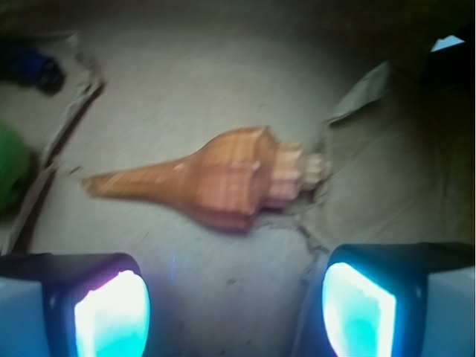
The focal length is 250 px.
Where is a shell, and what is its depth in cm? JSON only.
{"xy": [243, 172], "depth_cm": 7.0}
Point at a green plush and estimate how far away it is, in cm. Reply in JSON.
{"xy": [13, 152], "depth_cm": 7.6}
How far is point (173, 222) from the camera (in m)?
0.089
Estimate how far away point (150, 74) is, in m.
0.106
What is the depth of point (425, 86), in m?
0.100
